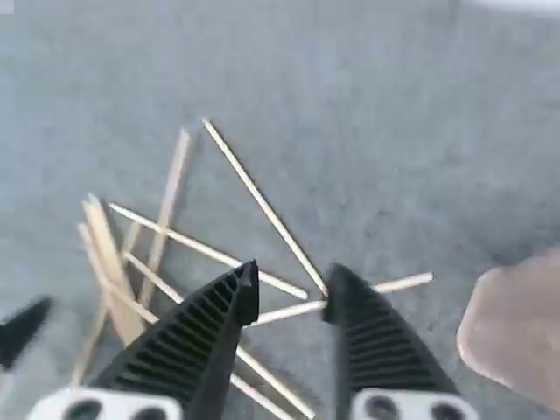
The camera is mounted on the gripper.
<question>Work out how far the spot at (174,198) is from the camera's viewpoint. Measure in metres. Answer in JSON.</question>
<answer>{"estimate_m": 0.345}</answer>
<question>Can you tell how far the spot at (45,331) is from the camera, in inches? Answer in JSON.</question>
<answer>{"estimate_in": 13.6}</answer>
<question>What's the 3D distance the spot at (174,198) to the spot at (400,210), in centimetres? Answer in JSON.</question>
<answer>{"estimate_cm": 18.7}</answer>
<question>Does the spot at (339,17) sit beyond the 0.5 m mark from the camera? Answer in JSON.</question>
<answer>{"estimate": false}</answer>
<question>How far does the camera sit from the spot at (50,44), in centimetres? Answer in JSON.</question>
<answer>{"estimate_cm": 43.4}</answer>
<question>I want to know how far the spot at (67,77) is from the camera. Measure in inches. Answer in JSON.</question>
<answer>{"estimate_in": 16.3}</answer>
